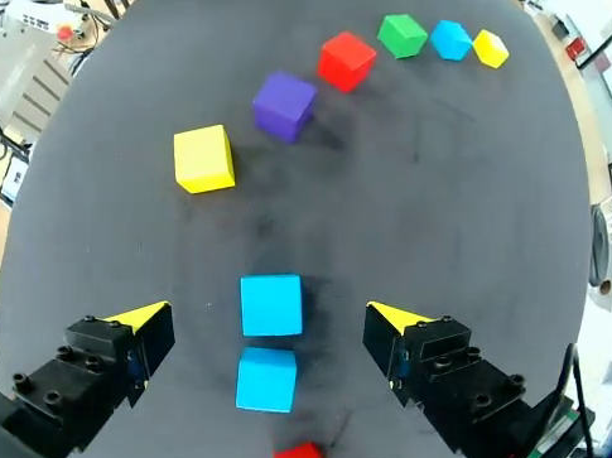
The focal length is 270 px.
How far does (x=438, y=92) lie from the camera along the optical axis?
196 millimetres

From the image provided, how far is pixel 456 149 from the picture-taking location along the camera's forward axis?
0.189 meters

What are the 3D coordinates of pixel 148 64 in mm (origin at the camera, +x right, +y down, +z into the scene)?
(-135, -143, 170)

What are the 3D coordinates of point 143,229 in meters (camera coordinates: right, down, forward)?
(-0.108, 0.001, 0.154)

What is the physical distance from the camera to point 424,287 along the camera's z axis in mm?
170

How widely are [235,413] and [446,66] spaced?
13.64 inches

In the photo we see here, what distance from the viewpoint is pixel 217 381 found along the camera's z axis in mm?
147

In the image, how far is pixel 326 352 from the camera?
0.517ft

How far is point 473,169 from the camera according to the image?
18.8 centimetres

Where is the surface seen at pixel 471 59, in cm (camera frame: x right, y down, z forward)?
(19.4, -18.3, 21.2)

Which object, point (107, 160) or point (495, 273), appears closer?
point (107, 160)

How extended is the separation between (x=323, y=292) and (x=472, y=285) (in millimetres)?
120

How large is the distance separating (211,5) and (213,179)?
206mm

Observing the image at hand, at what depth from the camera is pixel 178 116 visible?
0.548 feet

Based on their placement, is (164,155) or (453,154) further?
(453,154)

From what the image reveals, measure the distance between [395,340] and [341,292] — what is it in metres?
0.085

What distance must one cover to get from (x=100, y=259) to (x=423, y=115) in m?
0.272

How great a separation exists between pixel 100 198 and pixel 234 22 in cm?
19.5

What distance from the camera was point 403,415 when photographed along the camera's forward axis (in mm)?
156

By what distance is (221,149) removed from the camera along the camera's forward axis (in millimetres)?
135

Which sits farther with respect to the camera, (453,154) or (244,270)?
(453,154)
